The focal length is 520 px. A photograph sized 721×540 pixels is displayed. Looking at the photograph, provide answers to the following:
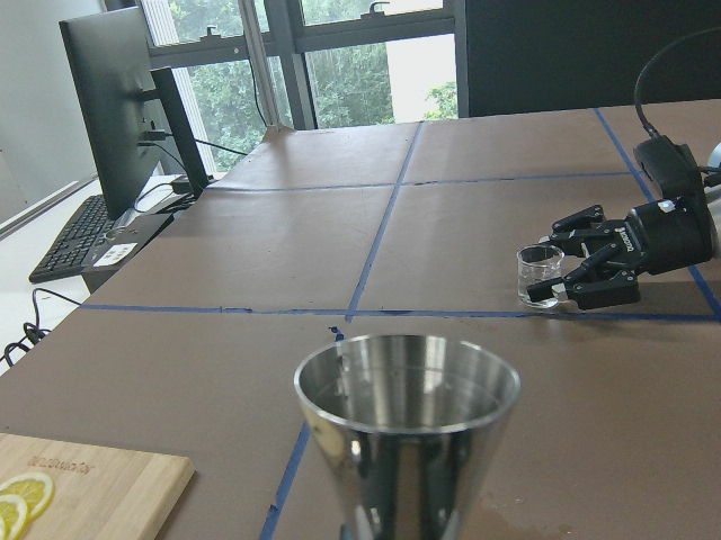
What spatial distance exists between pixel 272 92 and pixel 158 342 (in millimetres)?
861

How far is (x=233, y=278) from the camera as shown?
751 mm

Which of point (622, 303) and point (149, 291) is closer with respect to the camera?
point (622, 303)

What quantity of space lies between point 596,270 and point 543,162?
0.471 m

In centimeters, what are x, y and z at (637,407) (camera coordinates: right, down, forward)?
(24.1, 11.8, 45.7)

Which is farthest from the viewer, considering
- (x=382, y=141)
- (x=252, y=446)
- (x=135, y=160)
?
(x=382, y=141)

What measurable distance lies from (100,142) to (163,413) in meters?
0.537

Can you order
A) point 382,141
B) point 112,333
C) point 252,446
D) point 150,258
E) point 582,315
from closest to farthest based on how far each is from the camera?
point 252,446, point 582,315, point 112,333, point 150,258, point 382,141

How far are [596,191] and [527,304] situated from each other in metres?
0.331

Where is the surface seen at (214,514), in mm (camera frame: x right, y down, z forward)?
(-118, 196, 423)

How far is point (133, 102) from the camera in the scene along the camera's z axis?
102.7 cm

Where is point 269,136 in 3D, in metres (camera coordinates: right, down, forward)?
(-0.233, -0.348, 1.336)

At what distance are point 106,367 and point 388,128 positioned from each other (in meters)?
0.895

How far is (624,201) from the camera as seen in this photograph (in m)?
0.789

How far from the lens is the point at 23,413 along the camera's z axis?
0.560m

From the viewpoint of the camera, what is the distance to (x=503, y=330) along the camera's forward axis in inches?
22.49

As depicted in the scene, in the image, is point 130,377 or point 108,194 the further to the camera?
point 108,194

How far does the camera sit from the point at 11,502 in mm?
427

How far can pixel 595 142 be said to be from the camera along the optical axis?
3.329 feet

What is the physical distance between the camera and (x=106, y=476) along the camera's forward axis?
44.8 centimetres

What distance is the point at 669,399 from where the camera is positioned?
0.459m

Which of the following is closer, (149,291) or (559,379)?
(559,379)

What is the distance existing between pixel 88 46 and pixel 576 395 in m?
0.864
